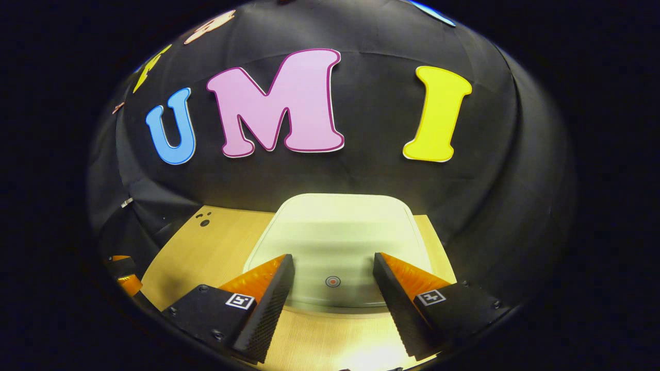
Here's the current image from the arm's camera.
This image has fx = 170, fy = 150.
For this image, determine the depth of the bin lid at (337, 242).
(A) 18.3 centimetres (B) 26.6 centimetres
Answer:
A
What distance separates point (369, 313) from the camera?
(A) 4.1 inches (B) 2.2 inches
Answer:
A
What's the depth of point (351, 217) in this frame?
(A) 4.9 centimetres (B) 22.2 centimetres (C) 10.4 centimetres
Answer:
B
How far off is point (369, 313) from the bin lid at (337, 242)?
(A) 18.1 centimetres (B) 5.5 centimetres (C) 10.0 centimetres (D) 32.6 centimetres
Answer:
C
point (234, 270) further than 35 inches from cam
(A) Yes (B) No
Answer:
B
